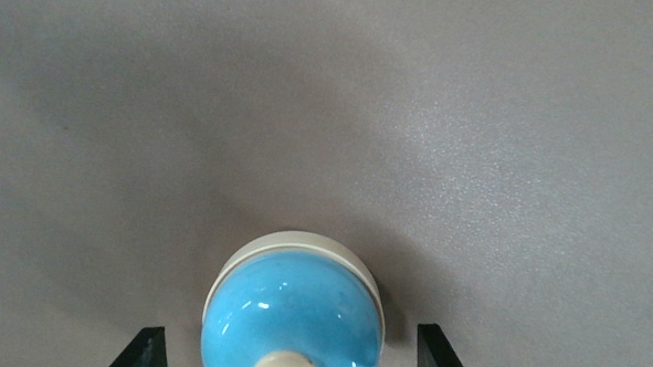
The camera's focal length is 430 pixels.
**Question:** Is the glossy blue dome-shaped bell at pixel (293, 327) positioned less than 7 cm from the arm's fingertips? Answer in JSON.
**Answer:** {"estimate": true}

